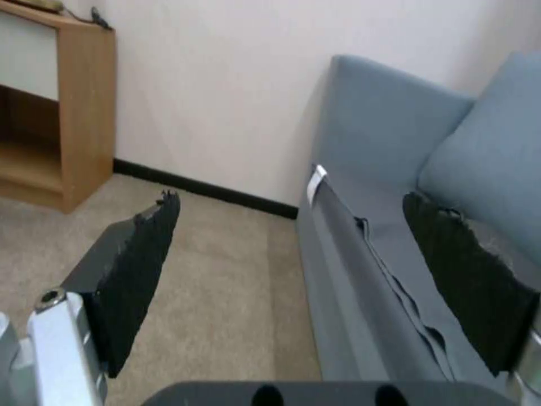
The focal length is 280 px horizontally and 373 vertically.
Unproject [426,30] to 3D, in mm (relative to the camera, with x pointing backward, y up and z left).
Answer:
(-1074, 517, -613)

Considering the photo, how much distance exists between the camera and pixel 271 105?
1.139m

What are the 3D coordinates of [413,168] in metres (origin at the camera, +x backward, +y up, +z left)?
(-1.053, 0.103, -0.549)

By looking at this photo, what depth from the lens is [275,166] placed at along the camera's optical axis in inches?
47.87

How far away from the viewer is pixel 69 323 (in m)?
0.062

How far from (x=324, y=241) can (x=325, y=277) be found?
77 millimetres

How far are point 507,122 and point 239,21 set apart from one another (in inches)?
36.14

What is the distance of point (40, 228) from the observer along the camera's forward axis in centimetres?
80.4

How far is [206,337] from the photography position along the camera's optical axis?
677 millimetres

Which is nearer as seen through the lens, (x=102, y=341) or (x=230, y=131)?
(x=102, y=341)

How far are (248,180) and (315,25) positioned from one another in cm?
54.4

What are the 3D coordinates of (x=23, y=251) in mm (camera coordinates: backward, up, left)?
(-724, -94, 659)

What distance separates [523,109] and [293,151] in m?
0.756

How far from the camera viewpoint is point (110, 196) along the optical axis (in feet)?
3.370

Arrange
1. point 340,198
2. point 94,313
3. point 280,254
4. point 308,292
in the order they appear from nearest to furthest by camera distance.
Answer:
point 94,313, point 340,198, point 308,292, point 280,254

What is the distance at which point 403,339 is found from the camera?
0.403 meters

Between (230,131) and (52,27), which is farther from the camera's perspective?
(230,131)

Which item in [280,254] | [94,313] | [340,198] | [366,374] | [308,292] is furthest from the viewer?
[280,254]

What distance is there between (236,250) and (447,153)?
0.776 meters

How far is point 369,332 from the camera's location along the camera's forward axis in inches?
18.89

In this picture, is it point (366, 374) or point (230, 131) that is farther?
point (230, 131)

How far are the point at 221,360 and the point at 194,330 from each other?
95mm

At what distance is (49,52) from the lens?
751 millimetres
